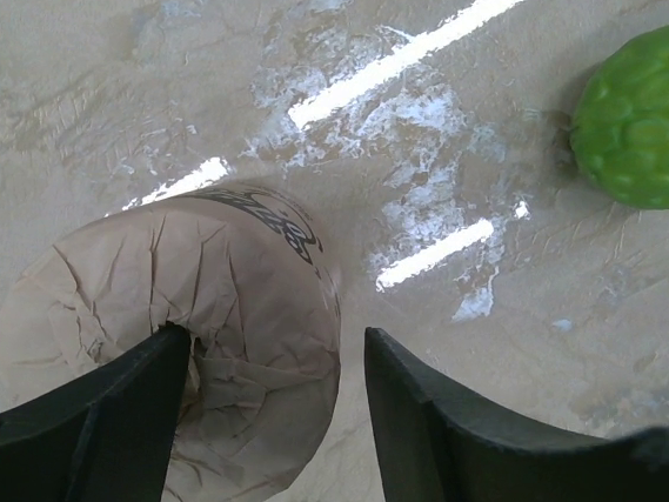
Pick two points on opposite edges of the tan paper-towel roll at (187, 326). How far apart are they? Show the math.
True size: about 9.6 cm
Endpoints: (69, 234), (325, 434)
Size in the image = sqrt((325 - 69)^2 + (434 - 234)^2) = 325 px
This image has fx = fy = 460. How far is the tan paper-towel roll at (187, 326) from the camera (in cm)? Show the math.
Depth = focal length * true size / size in the image = 460 * 9.6 / 325 = 13.6 cm
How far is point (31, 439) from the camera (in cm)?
6.2
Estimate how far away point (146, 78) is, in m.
0.230
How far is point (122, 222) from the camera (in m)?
0.131
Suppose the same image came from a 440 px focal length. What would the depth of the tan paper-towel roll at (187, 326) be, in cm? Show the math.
Depth = focal length * true size / size in the image = 440 * 9.6 / 325 = 13.0 cm
